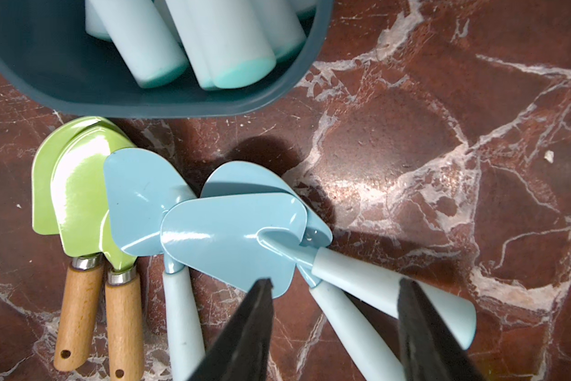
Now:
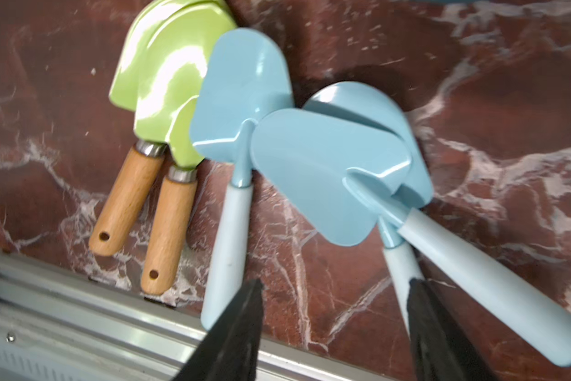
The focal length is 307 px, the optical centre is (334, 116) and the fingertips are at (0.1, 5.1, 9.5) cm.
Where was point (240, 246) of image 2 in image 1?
[190, 323]
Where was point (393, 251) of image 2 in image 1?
[317, 289]
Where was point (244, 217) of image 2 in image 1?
[186, 297]
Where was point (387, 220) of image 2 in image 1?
[301, 265]
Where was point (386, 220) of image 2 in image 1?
[301, 264]
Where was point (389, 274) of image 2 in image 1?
[321, 308]
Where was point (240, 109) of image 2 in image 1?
[149, 208]
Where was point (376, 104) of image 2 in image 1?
[260, 173]
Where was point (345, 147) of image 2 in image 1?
[248, 214]
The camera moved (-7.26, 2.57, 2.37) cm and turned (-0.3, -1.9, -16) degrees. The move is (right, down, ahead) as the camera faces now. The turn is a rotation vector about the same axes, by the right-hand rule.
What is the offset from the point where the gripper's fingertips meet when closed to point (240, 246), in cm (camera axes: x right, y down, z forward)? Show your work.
Same point in image 1: (190, 323)
Lens distortion: small
Without the rotation = (190, 323) rotated by (0.3, 1.9, 16) degrees = (153, 272)
Parallax in x = 153 - 240 = -87 px
Pixels from centre = 153 - 334 = -181 px
Depth = (focal length · move right - pixels from centre · move ahead) / parallax = (307 · (-7.26) - (-181) · 2.37) / (-87) = (-2228.82 - (-428.97)) / (-87) = -1799.85 / (-87) = 20.7 cm
Right of the camera ≈ -6.3 cm
Down from the camera ≈ 8.2 cm
From the fingertips = (right, down, depth) - fingertips = (-6.3, 8.2, 20.7) - (0.1, 5.1, 9.5) = (-6.4, 3.1, 11.2) cm
Between the fingers? no
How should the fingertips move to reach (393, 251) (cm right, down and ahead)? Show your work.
Same point in image 1: (317, 289)
Lens distortion: small
Without the rotation = (317, 289) rotated by (0.3, 1.9, 16) degrees = (281, 276)
Parallax in x = 281 - 393 = -112 px
Pixels from centre = 281 - 334 = -53 px
Depth = (focal length · move right - pixels from centre · move ahead) / parallax = (307 · (-7.26) - (-53) · 2.37) / (-112) = (-2228.82 - (-125.61)) / (-112) = -2103.21 / (-112) = 18.8 cm
Right of the camera ≈ 3.6 cm
Down from the camera ≈ 7.7 cm
From the fingertips = (right, down, depth) - fingertips = (3.6, 7.7, 18.8) - (0.1, 5.1, 9.5) = (3.5, 2.6, 9.3) cm
Between the fingers? no
